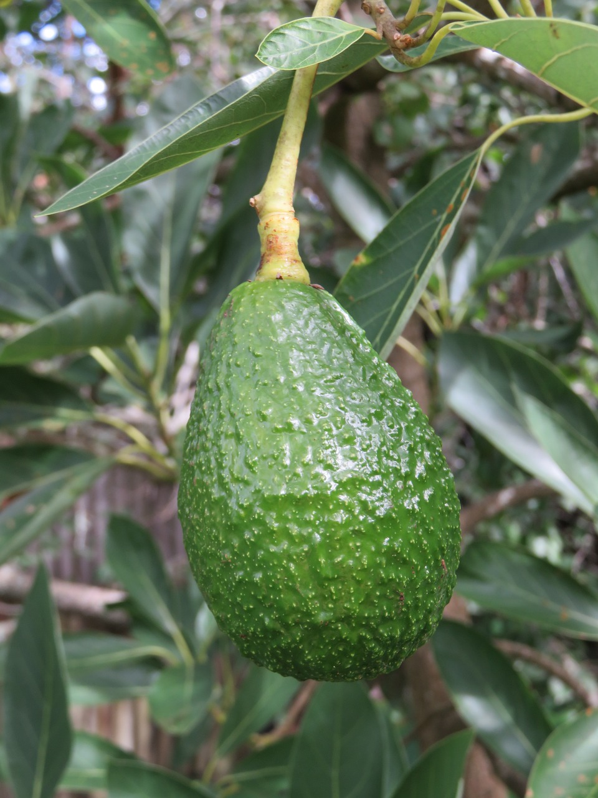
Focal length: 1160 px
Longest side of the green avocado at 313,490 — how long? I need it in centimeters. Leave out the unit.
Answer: 10.3
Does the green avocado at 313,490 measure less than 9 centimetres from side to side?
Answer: Yes.
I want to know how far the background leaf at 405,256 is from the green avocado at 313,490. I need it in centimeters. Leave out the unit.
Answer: 10.2
